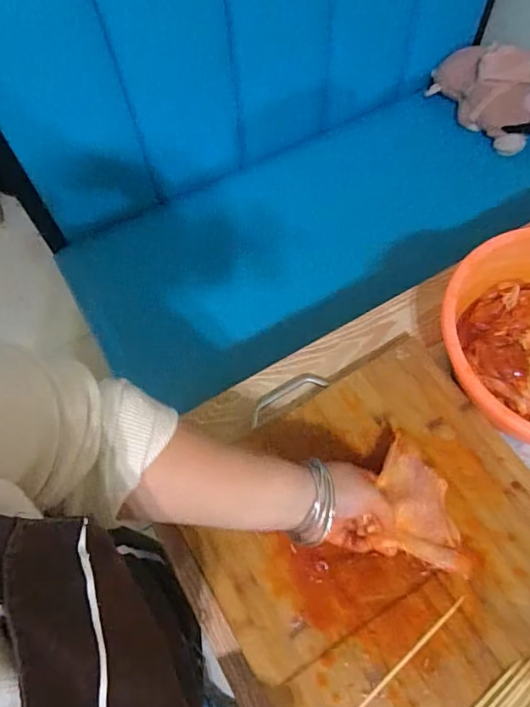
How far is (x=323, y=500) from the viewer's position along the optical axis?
1.354 feet

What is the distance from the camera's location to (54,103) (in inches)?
39.13

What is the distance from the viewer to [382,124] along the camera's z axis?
4.174 ft

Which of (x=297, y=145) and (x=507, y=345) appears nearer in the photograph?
(x=507, y=345)

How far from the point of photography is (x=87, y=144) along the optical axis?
1065 mm

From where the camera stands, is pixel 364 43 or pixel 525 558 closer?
pixel 525 558

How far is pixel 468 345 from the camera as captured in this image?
0.594 meters

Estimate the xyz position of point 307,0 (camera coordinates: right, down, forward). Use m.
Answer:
(0.084, -0.697, 1.026)

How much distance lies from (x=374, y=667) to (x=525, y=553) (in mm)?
185

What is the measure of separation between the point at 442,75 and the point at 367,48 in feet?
0.624

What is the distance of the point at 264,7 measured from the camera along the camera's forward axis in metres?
1.009

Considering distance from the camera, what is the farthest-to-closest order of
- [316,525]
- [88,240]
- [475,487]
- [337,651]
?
[88,240] → [475,487] → [337,651] → [316,525]

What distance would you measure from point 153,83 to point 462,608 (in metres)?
1.055

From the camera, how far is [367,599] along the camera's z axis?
1.577 ft

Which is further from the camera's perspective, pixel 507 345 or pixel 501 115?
pixel 501 115

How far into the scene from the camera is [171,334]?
1.050m

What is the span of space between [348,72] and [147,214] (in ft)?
1.856

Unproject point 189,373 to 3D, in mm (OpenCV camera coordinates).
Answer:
(-156, 42, 1054)

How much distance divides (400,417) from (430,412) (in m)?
0.034

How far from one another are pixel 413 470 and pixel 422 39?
1.090 metres

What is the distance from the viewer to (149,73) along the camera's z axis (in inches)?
40.47

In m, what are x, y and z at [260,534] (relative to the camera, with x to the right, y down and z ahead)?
(-0.004, 0.183, 0.507)

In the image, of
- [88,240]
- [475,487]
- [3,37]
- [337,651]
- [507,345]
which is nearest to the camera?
[337,651]
